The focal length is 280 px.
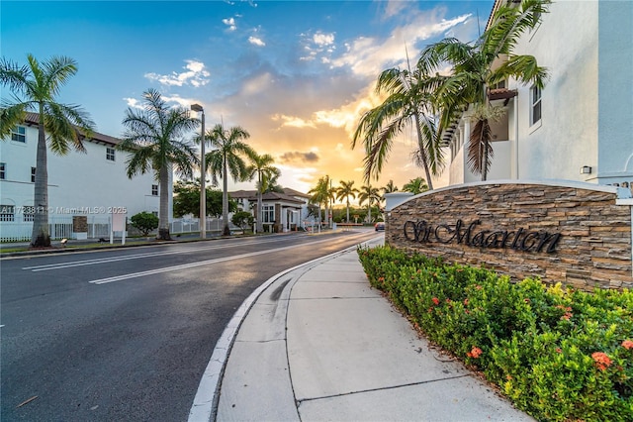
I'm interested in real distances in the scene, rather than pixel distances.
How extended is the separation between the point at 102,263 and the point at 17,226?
58.9 feet

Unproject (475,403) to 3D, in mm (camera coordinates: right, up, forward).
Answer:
(1440, -1745, 2520)

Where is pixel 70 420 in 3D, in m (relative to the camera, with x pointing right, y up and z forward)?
(-2.21, -1.88, 2.50)

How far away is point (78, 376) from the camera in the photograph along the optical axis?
3164 mm

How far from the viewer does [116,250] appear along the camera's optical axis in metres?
15.8

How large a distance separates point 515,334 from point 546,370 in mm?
514

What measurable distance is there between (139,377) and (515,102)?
1414 cm

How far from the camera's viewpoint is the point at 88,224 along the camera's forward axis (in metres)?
24.5

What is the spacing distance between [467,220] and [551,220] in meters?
1.52

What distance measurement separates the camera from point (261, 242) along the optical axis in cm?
2100

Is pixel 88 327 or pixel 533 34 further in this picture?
pixel 533 34

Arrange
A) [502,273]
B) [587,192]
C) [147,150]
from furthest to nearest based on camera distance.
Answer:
[147,150] → [502,273] → [587,192]

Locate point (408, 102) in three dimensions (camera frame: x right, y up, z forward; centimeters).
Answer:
(311, 364, 933)

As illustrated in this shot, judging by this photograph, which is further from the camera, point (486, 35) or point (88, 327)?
point (486, 35)

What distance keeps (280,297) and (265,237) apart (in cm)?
2161

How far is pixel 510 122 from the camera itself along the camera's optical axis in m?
11.9

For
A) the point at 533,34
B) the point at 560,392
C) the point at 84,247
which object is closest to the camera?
the point at 560,392

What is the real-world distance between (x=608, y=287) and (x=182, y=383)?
234 inches

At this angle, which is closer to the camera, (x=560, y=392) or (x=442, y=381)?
(x=560, y=392)

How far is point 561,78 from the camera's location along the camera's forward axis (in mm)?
7703

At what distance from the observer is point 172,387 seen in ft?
9.74

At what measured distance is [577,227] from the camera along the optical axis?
4.51 meters

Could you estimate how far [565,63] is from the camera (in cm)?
755
